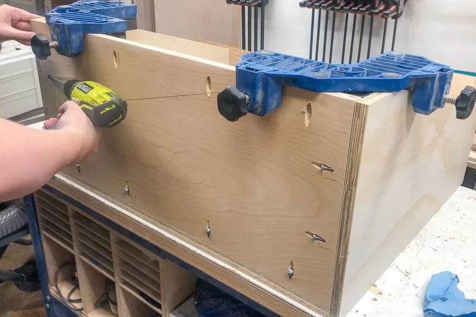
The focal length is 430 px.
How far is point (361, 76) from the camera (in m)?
0.579
